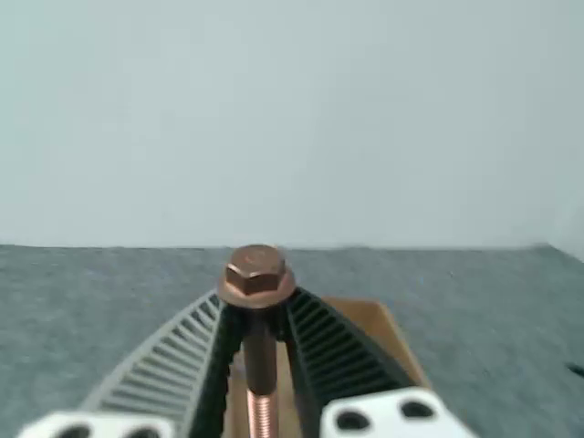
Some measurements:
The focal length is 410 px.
what depth is the surface at (489, 148) at
A: 63.4 centimeters
B: 34.6 centimeters
-> A
How far does the camera sit from the copper bolt near (255, 273)?
A: 5.2 centimeters
B: 10.6 centimeters
-> B
Now find how far the surface at (205, 361) is from the copper bolt near (255, 273).
A: 4.0 centimeters
B: 2.7 centimeters
C: 9.3 centimeters
D: 6.1 centimeters
-> B
